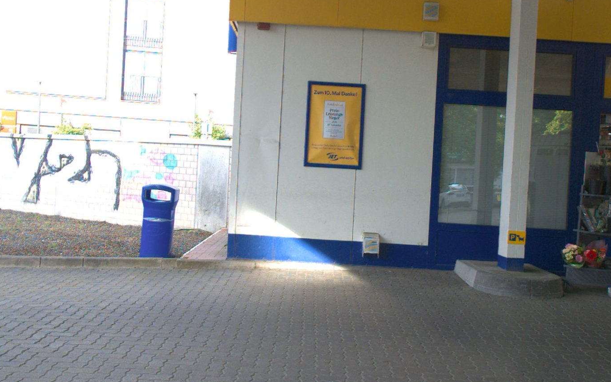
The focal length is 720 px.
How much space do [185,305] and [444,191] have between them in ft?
12.6

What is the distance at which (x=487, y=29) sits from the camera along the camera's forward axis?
912 centimetres

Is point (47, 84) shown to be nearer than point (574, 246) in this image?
No

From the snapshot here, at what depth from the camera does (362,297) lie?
756cm

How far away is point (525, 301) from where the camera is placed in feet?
25.2

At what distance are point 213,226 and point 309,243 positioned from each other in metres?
5.17

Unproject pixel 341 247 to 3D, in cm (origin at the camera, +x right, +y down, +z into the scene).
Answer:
(47, 69, 932)

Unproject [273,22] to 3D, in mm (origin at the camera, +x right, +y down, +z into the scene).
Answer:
(-405, -2037, 9113)

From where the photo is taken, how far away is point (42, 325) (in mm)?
6360

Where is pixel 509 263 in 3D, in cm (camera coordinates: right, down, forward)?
(238, 81, 844)

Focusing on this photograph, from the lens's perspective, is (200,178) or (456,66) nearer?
(456,66)

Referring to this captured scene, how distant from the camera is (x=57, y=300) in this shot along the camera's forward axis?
7.30 m

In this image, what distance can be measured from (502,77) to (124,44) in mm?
32875

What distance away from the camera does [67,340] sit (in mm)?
5881

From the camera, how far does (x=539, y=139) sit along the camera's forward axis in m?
9.33

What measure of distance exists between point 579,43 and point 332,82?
3213 mm

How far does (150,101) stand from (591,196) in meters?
33.6

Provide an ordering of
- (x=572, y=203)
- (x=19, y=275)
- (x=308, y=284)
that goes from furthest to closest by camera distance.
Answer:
(x=572, y=203) > (x=19, y=275) > (x=308, y=284)

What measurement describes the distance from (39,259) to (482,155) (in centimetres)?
581

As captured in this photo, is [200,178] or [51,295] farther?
[200,178]

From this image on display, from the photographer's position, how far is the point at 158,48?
3956cm

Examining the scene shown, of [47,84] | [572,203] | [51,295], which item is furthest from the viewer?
[47,84]

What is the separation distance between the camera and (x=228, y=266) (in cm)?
916
